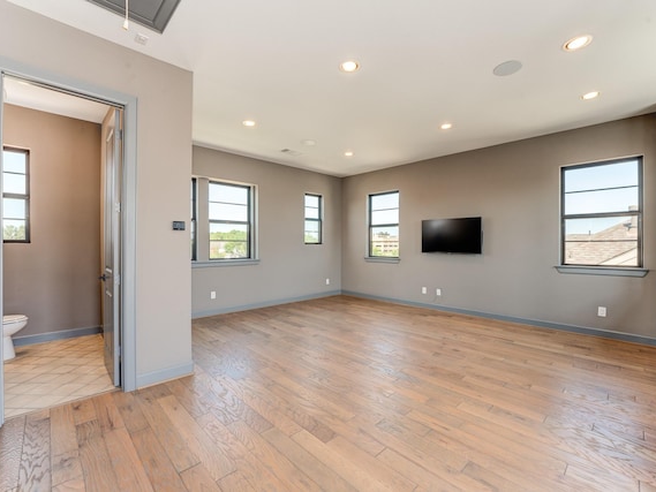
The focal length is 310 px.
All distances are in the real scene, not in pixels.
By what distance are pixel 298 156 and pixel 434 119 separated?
101 inches

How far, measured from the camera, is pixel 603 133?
12.7 feet

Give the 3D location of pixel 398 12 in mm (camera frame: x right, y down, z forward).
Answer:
(474, -1569, 2056)

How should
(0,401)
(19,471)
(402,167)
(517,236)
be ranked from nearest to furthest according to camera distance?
(19,471) < (0,401) < (517,236) < (402,167)

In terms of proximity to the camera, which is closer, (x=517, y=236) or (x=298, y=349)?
(x=298, y=349)

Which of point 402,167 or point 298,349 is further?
point 402,167

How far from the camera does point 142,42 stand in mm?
2432

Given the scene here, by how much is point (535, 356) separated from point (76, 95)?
4856mm

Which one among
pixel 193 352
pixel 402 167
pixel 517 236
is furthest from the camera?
pixel 402 167

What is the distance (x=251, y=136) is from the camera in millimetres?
4567

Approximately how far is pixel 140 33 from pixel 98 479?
2.89 metres

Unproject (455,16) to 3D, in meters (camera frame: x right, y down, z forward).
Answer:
(0.88, -1.57, 2.08)

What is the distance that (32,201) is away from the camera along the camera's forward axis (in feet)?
12.3

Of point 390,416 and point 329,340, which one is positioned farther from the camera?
point 329,340

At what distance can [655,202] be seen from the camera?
3540 millimetres

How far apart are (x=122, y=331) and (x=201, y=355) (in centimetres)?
103

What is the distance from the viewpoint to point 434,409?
7.45 feet

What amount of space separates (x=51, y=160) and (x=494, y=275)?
630 centimetres

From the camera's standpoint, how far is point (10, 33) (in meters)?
2.08

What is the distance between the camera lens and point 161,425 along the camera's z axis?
2099 millimetres

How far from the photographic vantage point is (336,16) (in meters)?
2.11

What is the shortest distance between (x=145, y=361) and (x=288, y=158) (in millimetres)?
4126

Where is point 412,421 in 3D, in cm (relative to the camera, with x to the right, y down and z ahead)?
(59, 122, 212)
